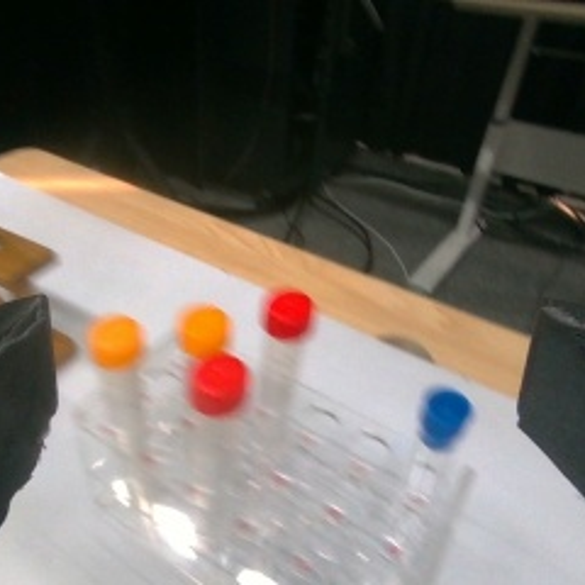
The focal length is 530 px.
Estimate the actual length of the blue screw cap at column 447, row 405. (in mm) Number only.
22
